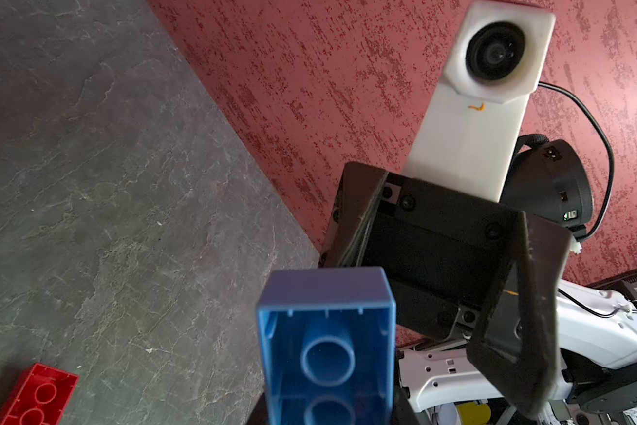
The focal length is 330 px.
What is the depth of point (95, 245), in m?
0.326
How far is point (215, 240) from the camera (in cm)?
46.7
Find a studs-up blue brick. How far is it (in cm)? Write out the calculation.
Pixel: (326, 312)
Endpoints: (266, 391), (392, 391)
Apparent size = 392 - 266 = 126 px
Actual size ≈ 3.1 cm
Depth = focal length · actual size / apparent size = 330 · 3.1 / 126 = 8.1 cm
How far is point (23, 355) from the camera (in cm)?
25.1
